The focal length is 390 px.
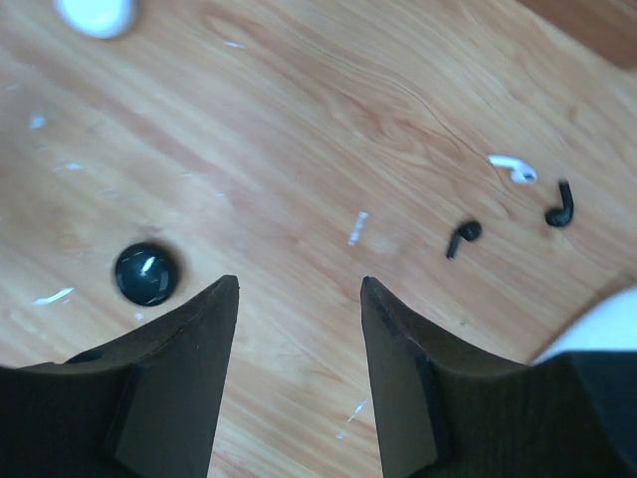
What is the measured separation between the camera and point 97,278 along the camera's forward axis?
0.306m

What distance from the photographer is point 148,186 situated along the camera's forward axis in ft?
0.953

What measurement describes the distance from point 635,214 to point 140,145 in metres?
0.359

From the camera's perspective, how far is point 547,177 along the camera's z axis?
0.269 m

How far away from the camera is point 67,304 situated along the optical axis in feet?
1.021

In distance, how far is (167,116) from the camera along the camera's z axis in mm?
281

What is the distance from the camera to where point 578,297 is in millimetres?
282

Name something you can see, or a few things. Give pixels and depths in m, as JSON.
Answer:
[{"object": "white earbud", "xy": [513, 167], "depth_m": 0.268}]

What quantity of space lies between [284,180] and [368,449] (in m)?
0.227

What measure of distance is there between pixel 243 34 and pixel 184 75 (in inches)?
2.00

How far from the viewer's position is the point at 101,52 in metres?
0.277

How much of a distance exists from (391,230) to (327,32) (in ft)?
0.475

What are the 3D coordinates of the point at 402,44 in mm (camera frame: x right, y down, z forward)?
(59, -131, 262)

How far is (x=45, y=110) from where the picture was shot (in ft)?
0.939

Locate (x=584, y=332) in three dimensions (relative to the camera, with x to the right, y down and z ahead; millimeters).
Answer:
(194, 69, 276)

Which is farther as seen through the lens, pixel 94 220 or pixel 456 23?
pixel 94 220

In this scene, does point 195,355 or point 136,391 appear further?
point 195,355

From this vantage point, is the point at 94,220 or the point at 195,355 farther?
the point at 94,220
